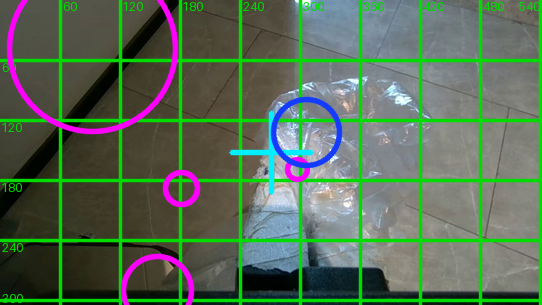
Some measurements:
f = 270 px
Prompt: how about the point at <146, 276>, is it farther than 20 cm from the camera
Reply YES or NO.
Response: YES

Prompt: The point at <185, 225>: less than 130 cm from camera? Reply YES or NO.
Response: YES

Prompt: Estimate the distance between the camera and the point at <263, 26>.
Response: roughly 98.9 cm

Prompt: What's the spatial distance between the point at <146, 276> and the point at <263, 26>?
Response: roughly 88.5 cm

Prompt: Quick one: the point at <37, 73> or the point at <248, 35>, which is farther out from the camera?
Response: the point at <248, 35>

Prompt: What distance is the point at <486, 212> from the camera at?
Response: roughly 68.4 cm

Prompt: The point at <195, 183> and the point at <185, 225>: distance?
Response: roughly 11.7 cm

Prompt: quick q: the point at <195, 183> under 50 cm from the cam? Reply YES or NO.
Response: NO

